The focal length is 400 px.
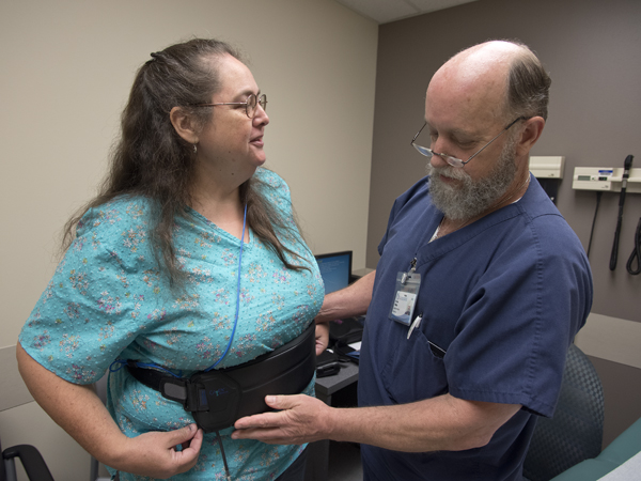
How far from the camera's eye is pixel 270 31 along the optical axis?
7.07ft

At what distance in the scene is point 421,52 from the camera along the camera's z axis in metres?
2.77

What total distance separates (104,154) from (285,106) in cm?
105

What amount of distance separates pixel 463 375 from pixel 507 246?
282 millimetres

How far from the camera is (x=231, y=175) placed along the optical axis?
95 centimetres

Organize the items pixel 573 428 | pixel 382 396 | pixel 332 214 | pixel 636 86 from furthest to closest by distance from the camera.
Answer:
1. pixel 332 214
2. pixel 636 86
3. pixel 573 428
4. pixel 382 396

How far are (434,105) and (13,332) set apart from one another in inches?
64.6

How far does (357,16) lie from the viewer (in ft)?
9.02

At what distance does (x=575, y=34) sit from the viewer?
2.18 meters

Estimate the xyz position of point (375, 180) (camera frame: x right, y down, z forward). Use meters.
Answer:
(0.43, -0.47, 3.10)

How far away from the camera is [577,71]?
2.19 metres

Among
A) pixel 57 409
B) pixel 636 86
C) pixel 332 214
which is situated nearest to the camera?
pixel 57 409

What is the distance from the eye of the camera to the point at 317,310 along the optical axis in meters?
1.05

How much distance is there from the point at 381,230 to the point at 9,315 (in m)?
2.34

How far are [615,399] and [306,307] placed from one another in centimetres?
225

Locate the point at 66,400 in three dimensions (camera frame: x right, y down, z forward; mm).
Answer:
(-491, 309, 773)

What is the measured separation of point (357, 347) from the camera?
2.12 meters

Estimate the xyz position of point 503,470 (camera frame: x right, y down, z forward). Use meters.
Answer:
(0.44, 0.55, 0.95)

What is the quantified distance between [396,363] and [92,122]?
1445mm

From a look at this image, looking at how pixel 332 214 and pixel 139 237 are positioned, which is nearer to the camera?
pixel 139 237

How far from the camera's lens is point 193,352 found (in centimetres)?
81

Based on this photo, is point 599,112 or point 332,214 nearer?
point 599,112

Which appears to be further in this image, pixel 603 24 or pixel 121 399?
pixel 603 24
